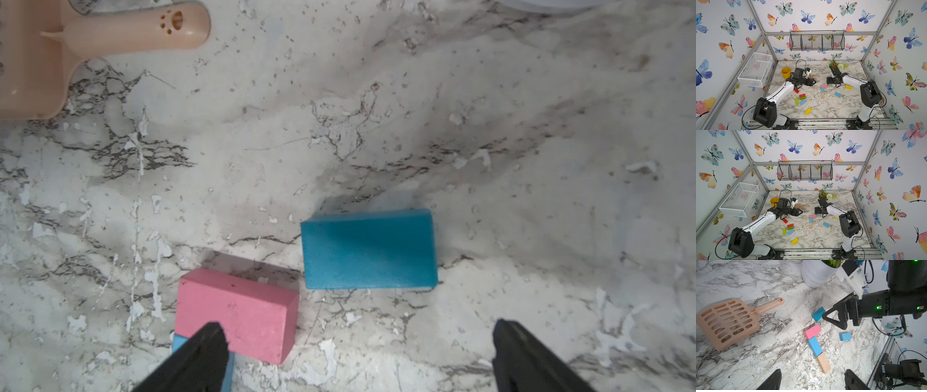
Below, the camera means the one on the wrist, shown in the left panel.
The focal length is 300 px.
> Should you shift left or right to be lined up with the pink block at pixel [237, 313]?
It's left for the pink block at pixel [237, 313].
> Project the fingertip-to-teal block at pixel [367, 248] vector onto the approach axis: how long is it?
Estimated 1.6 inches.
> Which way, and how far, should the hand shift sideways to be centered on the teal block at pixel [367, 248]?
About 0.2 inches right, I think.
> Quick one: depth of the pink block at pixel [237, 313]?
That's 5.7 inches.
